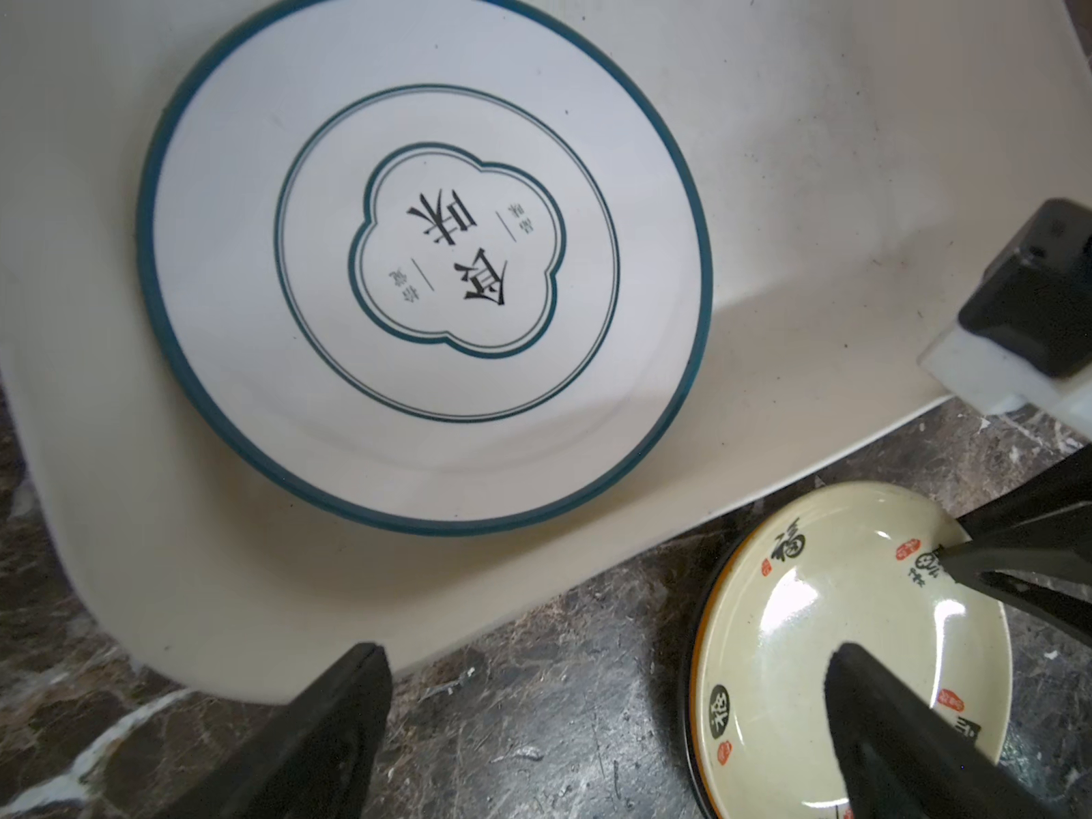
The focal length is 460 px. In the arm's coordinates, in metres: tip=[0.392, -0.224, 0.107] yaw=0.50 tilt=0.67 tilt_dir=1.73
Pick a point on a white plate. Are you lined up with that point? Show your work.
White plate: pixel (428, 277)
Where the gripper would land if lowered vertically: (541, 583)
Error right in the image ≈ -0.045 m
Error up in the image ≈ 0.104 m
Image right, in the arm's axes = (cos(yaw), sin(yaw)) = (cos(0.50), sin(0.50)) = (0.878, 0.479)
Image up, in the arm's axes = (-sin(yaw), cos(yaw)) = (-0.479, 0.878)
Move = error right × image right + error up × image up = -0.045 × (0.878, 0.479) + 0.104 × (-0.479, 0.878) = (-0.089, 0.070) m
Target = tip + move = (0.392, -0.224) + (-0.089, 0.070) = (0.303, -0.154) m
Distance to move = √((-0.089)² + 0.070²) = 0.113 m
Lined up (within 0.02 m)? 0.113 ≥ 0.02, so no
